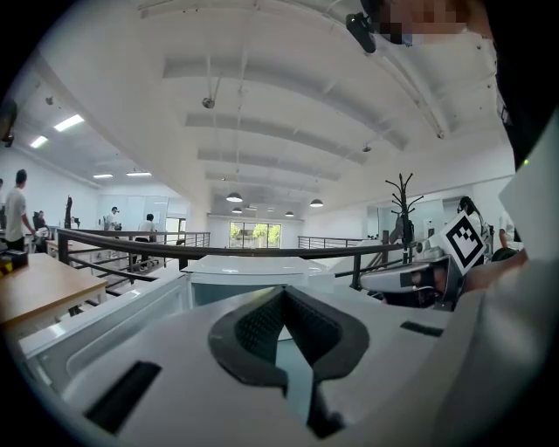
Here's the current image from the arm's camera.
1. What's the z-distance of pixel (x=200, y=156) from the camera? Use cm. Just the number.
368.9
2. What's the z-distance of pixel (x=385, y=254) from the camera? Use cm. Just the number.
326.4
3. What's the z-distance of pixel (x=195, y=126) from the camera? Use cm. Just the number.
247.4
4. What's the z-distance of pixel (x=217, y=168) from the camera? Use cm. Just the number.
437.1
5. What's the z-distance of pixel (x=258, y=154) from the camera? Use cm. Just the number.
398.0
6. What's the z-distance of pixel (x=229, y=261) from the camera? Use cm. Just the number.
46.6
